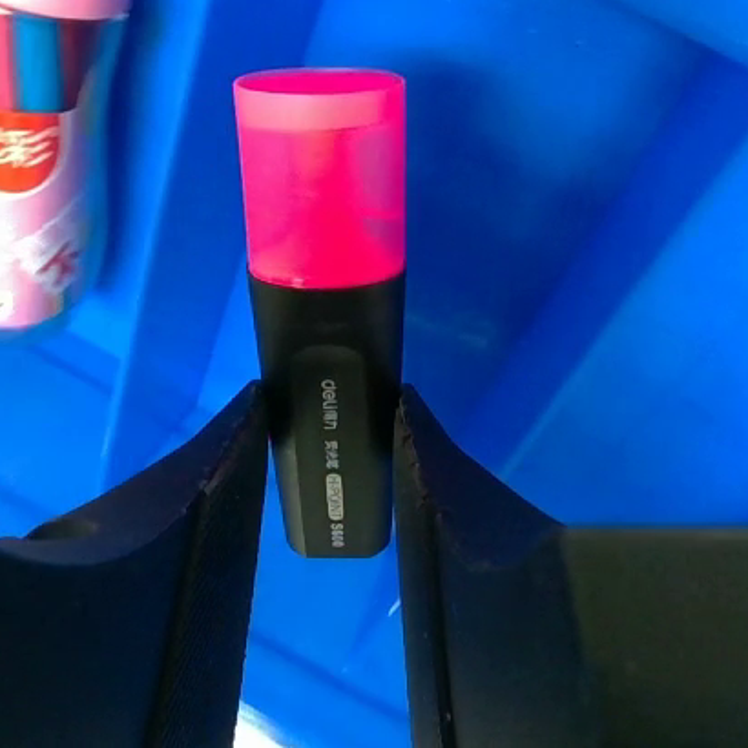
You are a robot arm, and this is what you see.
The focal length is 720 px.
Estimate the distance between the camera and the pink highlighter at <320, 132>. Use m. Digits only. 0.103
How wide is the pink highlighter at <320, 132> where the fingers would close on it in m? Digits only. 0.026
